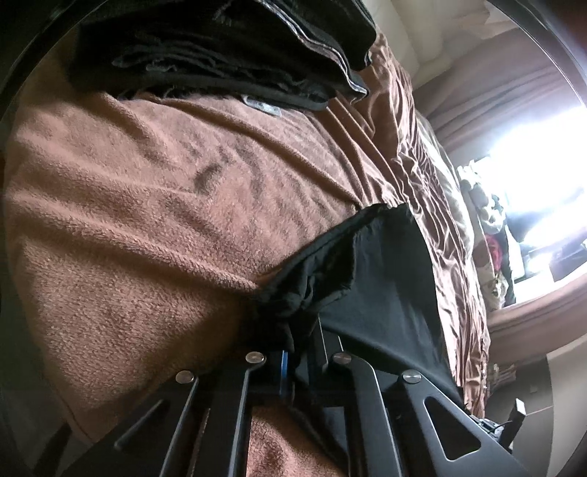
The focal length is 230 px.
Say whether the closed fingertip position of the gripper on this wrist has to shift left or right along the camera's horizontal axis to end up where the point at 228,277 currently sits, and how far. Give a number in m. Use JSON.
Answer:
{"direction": "left", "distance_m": 0.029}

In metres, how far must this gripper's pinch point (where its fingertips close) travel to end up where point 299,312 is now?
0.021

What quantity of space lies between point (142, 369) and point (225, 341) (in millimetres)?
40

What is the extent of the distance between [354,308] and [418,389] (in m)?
0.106

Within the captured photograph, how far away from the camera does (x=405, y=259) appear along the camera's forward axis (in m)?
0.241

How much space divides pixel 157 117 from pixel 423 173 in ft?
2.763

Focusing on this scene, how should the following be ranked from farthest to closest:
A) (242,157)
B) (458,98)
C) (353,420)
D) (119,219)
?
1. (458,98)
2. (242,157)
3. (119,219)
4. (353,420)

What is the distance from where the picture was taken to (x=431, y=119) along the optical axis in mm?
1066

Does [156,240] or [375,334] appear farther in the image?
[375,334]

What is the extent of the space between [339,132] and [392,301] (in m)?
0.220

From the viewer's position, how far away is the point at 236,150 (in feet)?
0.454

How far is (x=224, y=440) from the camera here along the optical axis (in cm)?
4.2

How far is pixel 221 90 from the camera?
0.465ft

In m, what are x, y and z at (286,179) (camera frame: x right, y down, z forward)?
(-0.007, -0.057, 0.165)

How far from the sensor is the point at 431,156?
75.1 cm

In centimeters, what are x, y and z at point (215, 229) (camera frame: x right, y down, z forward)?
(-3.8, -1.2, 10.3)

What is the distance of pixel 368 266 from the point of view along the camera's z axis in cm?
19.8

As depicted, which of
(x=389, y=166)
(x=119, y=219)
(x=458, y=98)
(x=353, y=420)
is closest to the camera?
(x=353, y=420)

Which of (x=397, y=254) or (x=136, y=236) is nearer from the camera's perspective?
(x=136, y=236)

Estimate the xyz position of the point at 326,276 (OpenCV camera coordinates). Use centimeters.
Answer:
(2.1, 1.5, 14.9)

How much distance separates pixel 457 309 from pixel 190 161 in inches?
26.19

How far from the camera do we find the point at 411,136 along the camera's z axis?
1.914 ft

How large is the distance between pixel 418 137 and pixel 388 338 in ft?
2.595

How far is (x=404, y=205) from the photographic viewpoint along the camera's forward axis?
257 millimetres

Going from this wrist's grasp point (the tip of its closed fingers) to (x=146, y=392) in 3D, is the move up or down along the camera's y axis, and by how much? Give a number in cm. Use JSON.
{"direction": "down", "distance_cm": 1.8}

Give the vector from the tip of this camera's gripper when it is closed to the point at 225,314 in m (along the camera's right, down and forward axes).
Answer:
(-0.031, -0.008, -0.036)

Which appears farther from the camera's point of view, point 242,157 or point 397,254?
point 397,254
